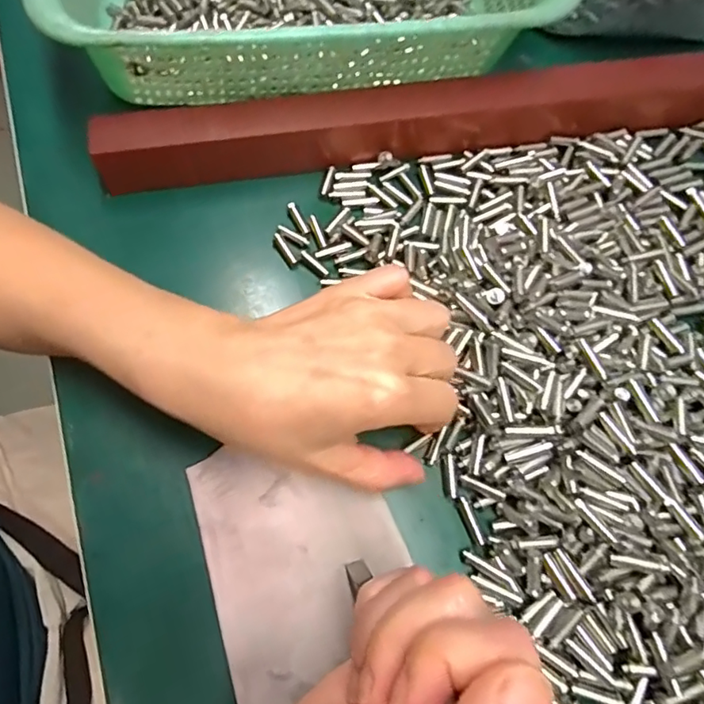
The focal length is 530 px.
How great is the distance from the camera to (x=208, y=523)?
9.60 inches

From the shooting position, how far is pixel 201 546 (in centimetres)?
24.3

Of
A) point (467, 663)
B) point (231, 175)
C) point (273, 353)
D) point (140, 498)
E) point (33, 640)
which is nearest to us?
point (467, 663)

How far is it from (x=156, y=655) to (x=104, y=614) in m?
0.03

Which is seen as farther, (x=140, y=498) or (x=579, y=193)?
(x=579, y=193)

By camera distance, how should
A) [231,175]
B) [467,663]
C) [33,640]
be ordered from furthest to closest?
[33,640] > [231,175] > [467,663]

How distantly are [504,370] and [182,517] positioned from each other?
16.6 centimetres

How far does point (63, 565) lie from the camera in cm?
38.1

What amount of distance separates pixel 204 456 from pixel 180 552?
0.04m

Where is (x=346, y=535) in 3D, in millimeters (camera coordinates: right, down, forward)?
(-6, 81, 252)

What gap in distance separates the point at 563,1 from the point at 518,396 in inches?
7.79

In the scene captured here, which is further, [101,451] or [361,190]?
[361,190]

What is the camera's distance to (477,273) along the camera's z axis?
0.925 feet

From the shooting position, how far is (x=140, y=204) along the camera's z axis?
293 mm

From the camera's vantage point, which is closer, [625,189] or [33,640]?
[625,189]

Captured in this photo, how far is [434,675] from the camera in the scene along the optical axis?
15.2cm

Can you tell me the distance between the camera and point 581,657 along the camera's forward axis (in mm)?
247

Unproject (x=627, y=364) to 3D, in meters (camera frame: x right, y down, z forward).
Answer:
(0.127, 0.004, 0.276)

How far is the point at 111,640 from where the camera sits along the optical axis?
0.23 m

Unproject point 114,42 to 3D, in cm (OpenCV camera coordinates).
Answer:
(-11.5, -14.9, 23.1)

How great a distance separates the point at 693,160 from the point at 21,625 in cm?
53.2

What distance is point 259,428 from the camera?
0.21 meters

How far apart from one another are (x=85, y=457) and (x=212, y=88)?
0.696ft
